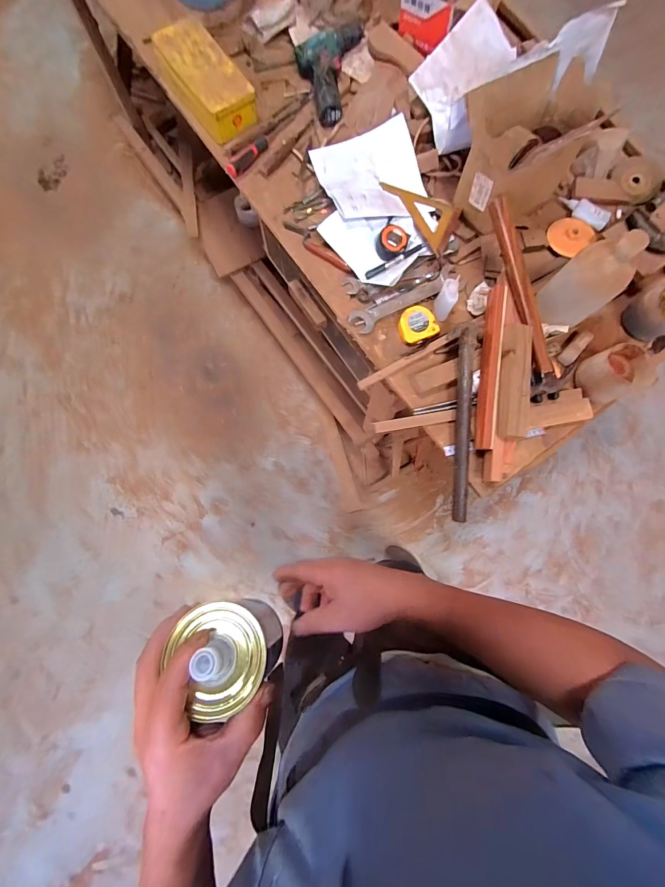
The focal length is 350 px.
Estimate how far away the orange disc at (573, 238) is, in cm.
71.8
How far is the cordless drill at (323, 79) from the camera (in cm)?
75.5
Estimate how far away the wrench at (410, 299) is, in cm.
70.1
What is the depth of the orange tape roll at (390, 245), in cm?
69.9
